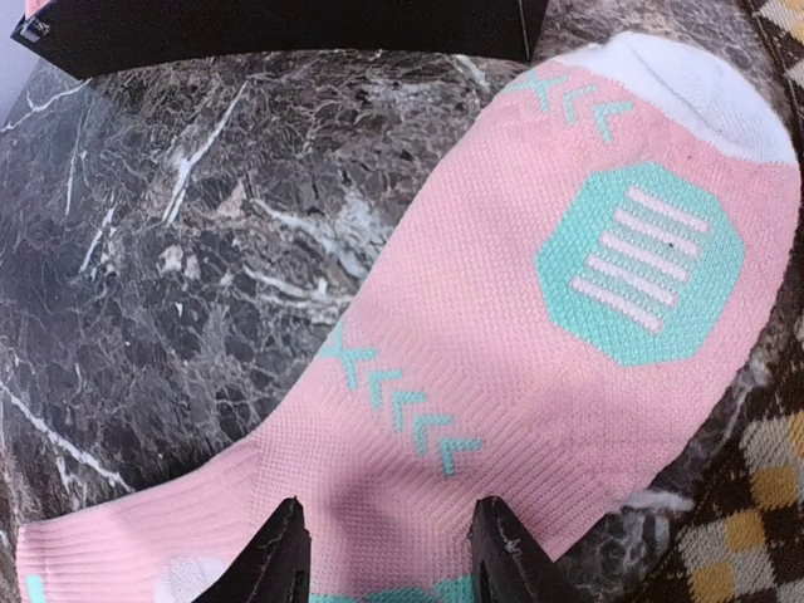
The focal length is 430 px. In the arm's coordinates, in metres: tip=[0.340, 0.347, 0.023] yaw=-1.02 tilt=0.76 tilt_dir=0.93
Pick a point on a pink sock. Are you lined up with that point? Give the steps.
Pink sock: pixel (565, 300)
Going straight down, the gripper lands at: (398, 516)
Error right in the image: about 0.043 m
Error up in the image: about 0.050 m
Image right, in the arm's axes = (cos(yaw), sin(yaw)) = (cos(-1.02), sin(-1.02)) = (0.523, -0.852)
Image up, in the arm's axes = (-sin(yaw), cos(yaw)) = (0.852, 0.523)
Move = error right * image right + error up * image up = 0.043 * (0.523, -0.852) + 0.050 * (0.852, 0.523) = (0.065, -0.010) m
Goal = tip + move = (0.340, 0.347) + (0.065, -0.010) = (0.405, 0.337) m
Distance to move = sqrt(0.065^2 + (-0.010)^2) = 0.066 m
Lined up (within 0.02 m)? 0.066 >= 0.02, so no
